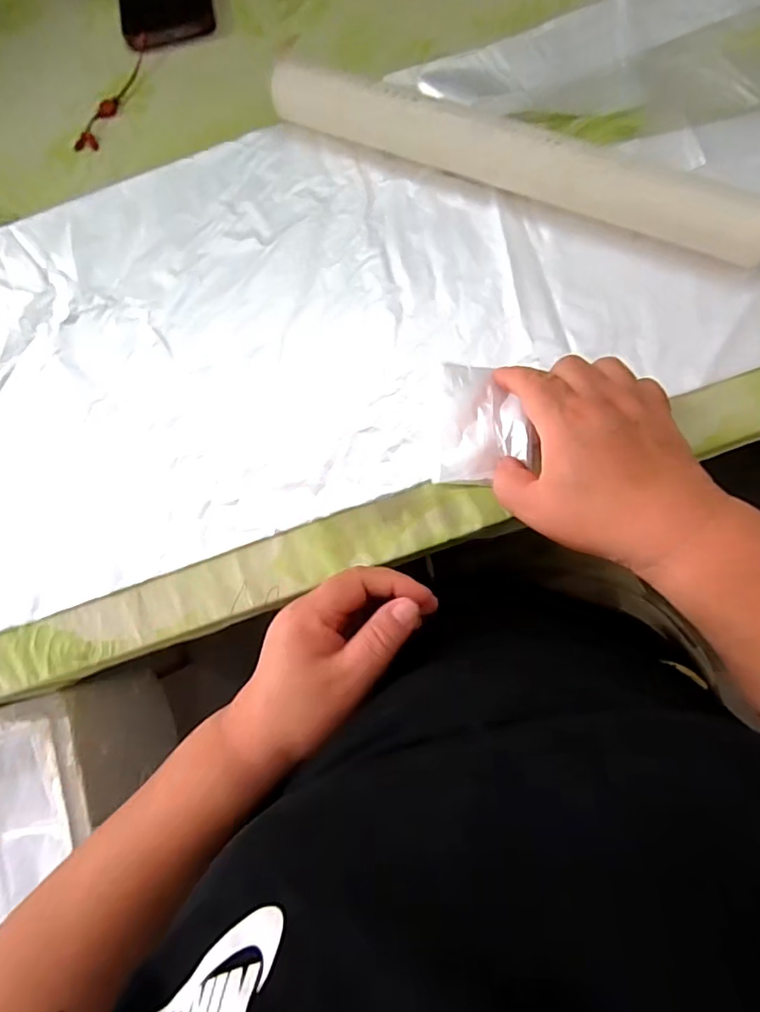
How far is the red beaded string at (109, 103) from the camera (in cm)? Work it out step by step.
Edges: (142, 55), (81, 152)
True size ≈ 9.3 cm
Size in pixels = sqrt((142 - 81)^2 + (152 - 55)^2) = 115 px
Focal length ≈ 510 px
Distance from the camera = focal length * true size / size in pixels = 510 * 9.3 / 115 = 41.2 cm
